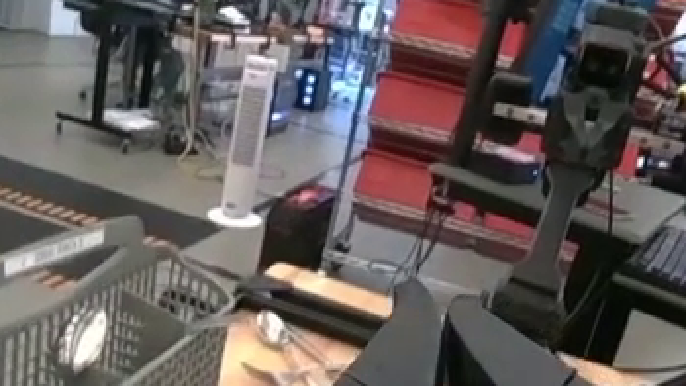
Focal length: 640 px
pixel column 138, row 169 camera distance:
12.8 feet.
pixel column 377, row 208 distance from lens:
9.2 feet.
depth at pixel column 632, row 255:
3.7 feet.
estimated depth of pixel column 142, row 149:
14.1 feet.
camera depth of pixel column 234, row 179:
11.6 feet.
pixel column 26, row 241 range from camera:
9.0 feet.
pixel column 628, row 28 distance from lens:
1.9 feet.
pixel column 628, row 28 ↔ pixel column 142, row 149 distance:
13.3 feet.
